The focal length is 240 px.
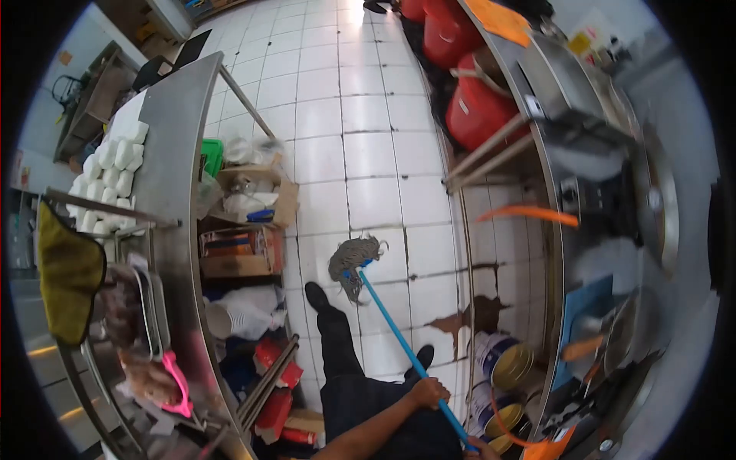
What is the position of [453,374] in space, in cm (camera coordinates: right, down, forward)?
(58.1, 92.8, 130.1)

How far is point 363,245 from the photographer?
1.285 metres

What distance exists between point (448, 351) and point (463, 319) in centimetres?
22.5

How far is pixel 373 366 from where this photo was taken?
1260mm

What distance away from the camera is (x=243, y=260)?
88.7 cm

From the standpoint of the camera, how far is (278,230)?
1073mm

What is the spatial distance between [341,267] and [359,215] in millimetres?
312

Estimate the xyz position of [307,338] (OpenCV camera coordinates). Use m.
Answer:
(-0.352, 0.609, 1.265)

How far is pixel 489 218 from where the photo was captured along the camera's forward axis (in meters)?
1.367

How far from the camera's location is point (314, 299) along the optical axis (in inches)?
49.96

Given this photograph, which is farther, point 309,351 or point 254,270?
point 309,351

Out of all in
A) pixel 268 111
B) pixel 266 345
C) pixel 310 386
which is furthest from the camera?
pixel 268 111

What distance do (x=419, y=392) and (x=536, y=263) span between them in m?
1.342

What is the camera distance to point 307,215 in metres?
1.317

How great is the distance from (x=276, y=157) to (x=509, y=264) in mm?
1535

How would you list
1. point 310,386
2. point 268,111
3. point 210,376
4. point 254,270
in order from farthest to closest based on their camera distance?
point 268,111
point 310,386
point 254,270
point 210,376

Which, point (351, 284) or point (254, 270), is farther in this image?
point (351, 284)

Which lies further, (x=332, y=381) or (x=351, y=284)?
(x=351, y=284)

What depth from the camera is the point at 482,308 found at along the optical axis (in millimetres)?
1336

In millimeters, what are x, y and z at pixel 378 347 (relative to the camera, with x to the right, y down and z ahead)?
(67, 667, 1291)

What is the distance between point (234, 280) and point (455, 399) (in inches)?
62.66

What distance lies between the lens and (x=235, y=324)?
26.78 inches

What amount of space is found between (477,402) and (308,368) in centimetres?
112.5
